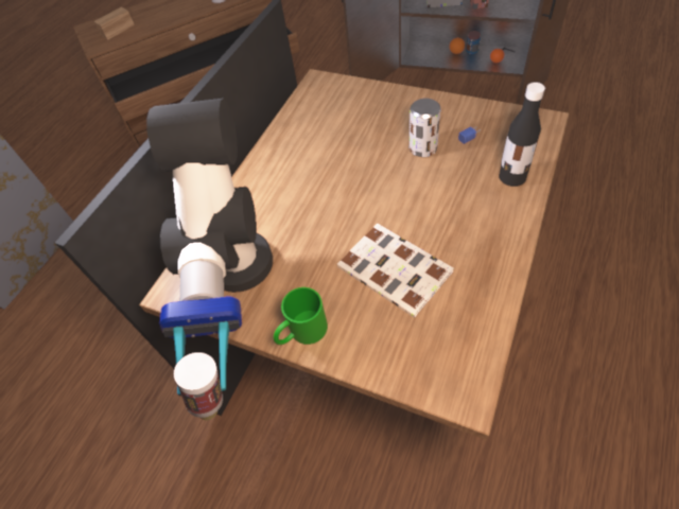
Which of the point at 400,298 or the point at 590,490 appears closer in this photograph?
the point at 400,298

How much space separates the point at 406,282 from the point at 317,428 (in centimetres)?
81.1

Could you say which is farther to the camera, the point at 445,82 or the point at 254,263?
the point at 445,82

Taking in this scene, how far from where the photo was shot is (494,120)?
1.206 m

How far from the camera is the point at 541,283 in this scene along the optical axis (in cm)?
178.2

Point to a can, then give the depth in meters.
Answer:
(424, 127), 1.080 meters

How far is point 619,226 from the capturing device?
1893 millimetres

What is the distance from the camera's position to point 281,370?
168.6cm

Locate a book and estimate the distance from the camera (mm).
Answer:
(396,269), 969 mm

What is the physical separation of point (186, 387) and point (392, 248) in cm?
50.0

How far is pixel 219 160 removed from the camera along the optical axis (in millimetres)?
790

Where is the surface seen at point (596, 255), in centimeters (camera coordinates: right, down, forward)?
(95.1, 0.2, 182.9)

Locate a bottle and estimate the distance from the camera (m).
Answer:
[198,385], 0.658 m

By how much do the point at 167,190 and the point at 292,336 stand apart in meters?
0.442

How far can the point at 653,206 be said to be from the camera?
76.08 inches

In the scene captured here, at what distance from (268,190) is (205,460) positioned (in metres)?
0.918

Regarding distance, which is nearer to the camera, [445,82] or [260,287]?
[260,287]

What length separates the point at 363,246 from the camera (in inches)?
39.75

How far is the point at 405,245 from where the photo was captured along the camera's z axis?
100.1cm

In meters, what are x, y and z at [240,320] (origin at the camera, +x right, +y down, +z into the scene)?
(-0.161, 0.108, 0.802)
